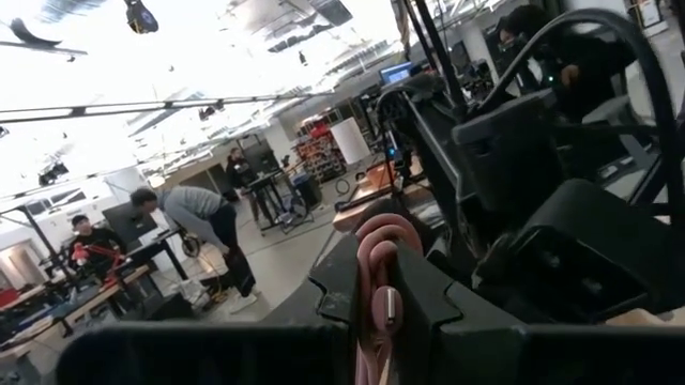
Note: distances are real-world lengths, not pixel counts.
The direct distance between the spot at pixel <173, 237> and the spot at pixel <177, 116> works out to 2.1m.
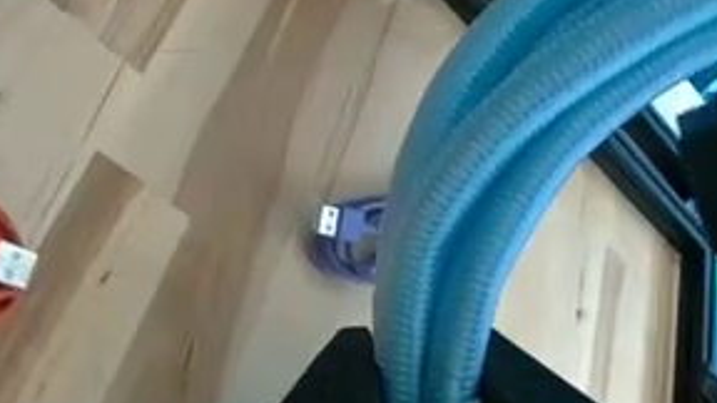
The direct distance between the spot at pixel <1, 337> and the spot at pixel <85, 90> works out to 0.1m.
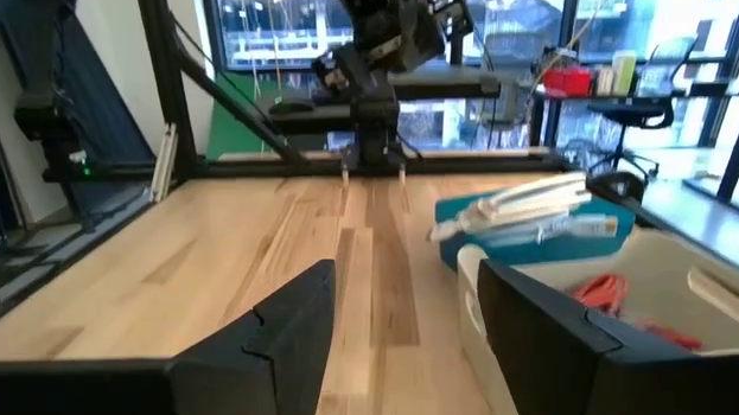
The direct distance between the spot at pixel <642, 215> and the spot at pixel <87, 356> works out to 0.7m.
